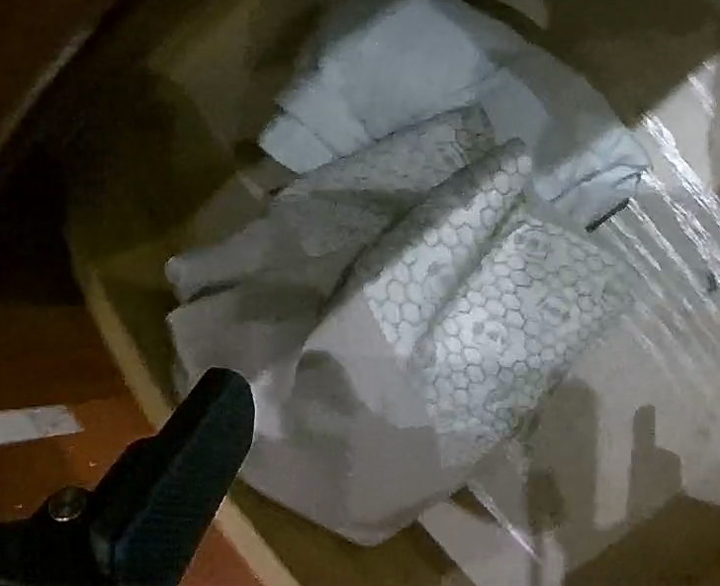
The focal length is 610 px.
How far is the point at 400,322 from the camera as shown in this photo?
0.15 meters

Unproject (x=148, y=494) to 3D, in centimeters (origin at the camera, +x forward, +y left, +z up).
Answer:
(8.2, 3.1, -2.9)

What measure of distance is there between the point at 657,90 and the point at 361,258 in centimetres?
11.9

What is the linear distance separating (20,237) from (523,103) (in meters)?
0.16

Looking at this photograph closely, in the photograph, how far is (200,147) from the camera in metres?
0.24

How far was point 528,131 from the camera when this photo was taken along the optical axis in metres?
0.17

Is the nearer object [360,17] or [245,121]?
[360,17]

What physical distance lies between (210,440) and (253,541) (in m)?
0.07

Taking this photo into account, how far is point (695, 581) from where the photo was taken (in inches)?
6.72

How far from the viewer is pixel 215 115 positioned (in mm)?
241

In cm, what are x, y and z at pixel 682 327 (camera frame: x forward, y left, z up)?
(17.8, -10.4, -1.4)

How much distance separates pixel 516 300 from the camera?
0.523 feet

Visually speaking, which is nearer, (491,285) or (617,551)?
(491,285)

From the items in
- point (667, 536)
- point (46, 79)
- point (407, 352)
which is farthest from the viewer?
point (667, 536)

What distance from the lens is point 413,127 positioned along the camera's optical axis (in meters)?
0.17

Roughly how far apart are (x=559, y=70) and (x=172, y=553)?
172mm

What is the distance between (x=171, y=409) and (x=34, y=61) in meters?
0.11

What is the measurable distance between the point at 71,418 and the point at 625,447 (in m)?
0.24

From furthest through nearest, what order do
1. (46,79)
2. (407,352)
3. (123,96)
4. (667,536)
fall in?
(123,96) > (667,536) > (407,352) > (46,79)

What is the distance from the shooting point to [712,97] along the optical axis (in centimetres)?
17.4

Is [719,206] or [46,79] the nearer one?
[46,79]

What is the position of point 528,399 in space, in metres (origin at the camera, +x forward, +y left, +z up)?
(0.170, -0.047, -0.032)

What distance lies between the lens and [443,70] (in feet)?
0.57
